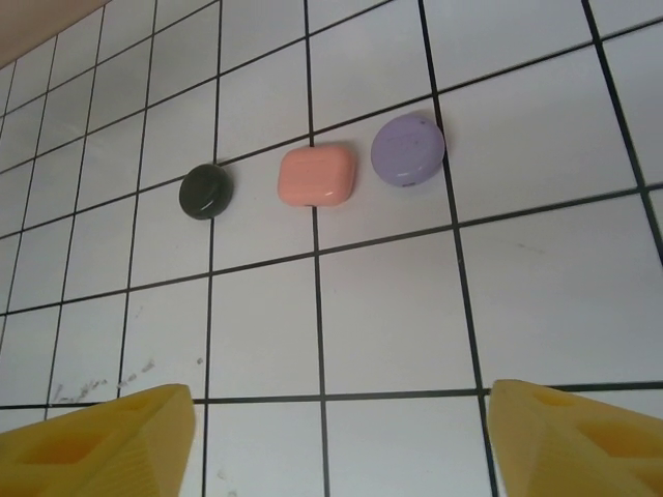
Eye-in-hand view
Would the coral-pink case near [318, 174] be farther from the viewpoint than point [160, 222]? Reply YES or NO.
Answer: NO
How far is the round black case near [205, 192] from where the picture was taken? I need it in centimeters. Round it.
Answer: around 34 centimeters
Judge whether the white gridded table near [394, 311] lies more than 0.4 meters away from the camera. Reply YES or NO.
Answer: NO
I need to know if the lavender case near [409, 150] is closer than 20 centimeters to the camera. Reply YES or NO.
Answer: NO
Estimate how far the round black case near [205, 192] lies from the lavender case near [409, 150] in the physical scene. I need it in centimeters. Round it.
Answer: around 17 centimeters
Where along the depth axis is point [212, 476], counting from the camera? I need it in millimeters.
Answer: around 291 millimeters
